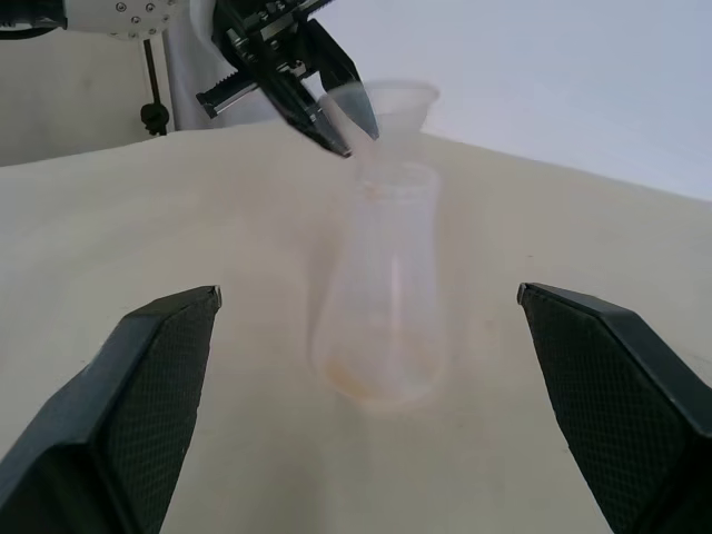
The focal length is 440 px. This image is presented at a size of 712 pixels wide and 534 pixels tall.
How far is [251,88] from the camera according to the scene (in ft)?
0.845

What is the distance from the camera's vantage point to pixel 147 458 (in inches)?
2.55

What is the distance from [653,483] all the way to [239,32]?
25.0 cm

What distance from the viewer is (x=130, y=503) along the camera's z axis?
61 millimetres

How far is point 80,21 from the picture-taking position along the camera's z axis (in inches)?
10.26

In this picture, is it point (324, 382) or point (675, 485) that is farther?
point (324, 382)

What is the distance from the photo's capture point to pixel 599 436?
2.81 inches

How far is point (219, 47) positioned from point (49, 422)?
23.4 centimetres

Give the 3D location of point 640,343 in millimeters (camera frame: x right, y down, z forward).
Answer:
(45, 12, 67)

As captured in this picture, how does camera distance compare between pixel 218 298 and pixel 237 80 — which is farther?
pixel 237 80

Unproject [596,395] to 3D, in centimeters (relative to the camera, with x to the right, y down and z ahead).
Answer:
(4.1, 2.1, 7.2)

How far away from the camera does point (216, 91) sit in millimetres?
254

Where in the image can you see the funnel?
[384,111]

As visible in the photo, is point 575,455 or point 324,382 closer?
point 575,455

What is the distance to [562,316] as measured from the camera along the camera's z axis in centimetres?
8.3

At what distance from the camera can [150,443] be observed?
6.6 centimetres

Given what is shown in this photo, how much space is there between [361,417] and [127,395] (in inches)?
7.85

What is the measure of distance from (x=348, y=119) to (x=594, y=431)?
19.7 cm
